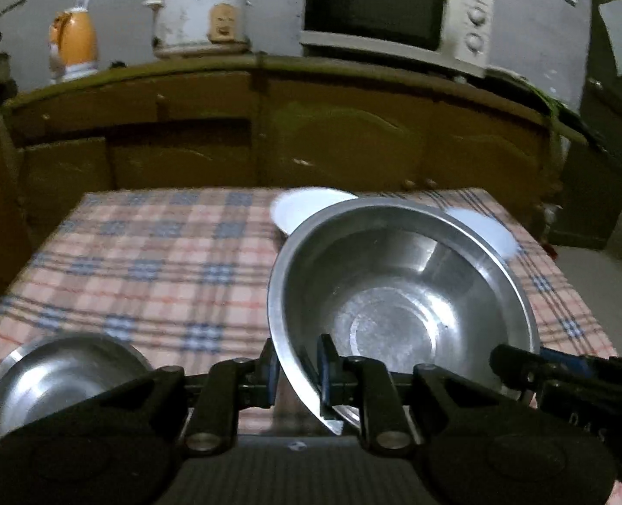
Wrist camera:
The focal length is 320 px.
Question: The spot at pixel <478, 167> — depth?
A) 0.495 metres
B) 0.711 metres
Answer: B

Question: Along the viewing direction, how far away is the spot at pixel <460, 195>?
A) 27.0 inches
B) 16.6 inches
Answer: A

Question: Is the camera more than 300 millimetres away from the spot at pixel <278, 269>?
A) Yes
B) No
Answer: B

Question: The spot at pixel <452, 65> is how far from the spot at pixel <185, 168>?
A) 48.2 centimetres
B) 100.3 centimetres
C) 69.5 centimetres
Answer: C

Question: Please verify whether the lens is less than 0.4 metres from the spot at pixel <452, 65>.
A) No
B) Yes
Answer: A

